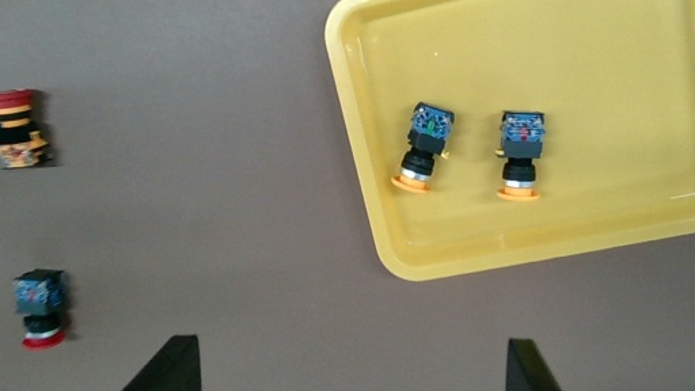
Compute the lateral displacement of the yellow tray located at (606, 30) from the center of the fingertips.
right by 19.7cm
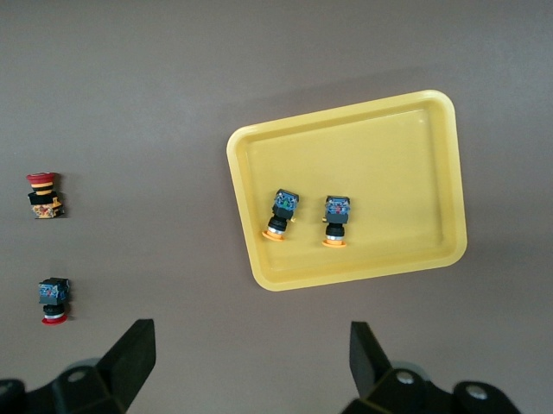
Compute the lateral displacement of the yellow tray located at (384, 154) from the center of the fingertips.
right by 17.7cm
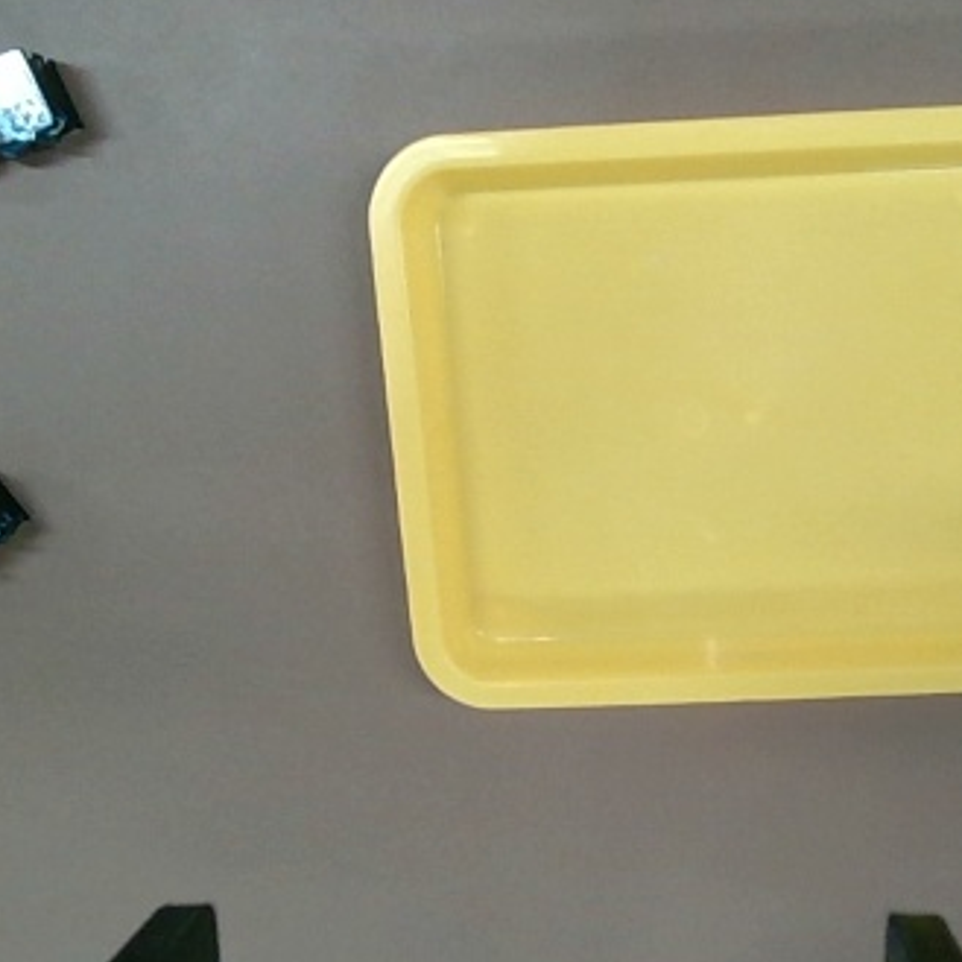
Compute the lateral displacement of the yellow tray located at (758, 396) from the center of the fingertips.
right by 7.1cm
